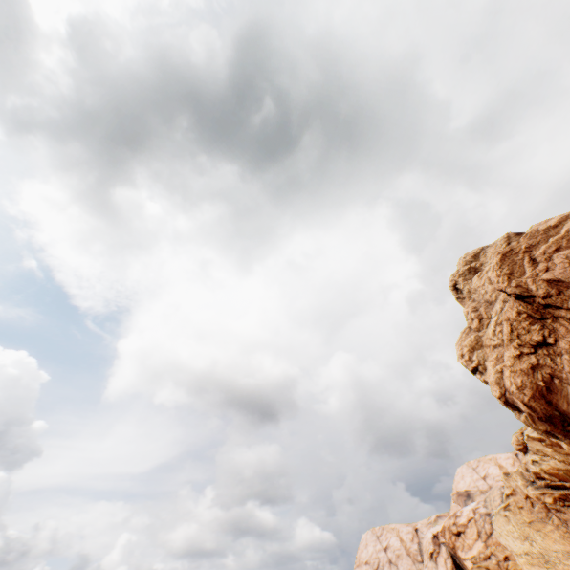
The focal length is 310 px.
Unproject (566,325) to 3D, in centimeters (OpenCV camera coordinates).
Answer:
(1505, 213, 1611)

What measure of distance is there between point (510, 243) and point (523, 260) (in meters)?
13.8

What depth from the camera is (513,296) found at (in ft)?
59.8

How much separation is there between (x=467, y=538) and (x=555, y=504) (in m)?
36.7

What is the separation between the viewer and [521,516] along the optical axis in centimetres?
5481

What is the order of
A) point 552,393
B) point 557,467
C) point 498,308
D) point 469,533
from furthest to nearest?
point 469,533 → point 557,467 → point 498,308 → point 552,393

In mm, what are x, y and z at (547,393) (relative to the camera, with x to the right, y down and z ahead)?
(14496, 5922, 16730)

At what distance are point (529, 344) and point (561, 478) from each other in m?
46.0

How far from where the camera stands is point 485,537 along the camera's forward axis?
6912 cm

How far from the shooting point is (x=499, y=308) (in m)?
21.6

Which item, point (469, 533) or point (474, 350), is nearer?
point (474, 350)

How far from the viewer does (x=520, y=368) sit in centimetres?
1786

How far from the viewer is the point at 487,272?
82.8 ft

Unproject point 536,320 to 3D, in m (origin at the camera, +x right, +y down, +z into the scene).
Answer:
(14.64, 2.05, 17.59)

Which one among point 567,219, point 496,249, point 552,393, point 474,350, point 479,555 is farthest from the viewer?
point 479,555

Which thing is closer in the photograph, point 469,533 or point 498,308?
point 498,308

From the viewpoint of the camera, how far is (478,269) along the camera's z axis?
103ft

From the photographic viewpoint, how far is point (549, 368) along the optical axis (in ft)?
54.7

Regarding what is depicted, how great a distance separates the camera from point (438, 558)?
76.9 m

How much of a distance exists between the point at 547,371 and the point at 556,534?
5530 centimetres

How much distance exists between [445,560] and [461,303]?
8083 cm

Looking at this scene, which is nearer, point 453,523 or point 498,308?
point 498,308

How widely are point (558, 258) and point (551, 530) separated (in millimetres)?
59729
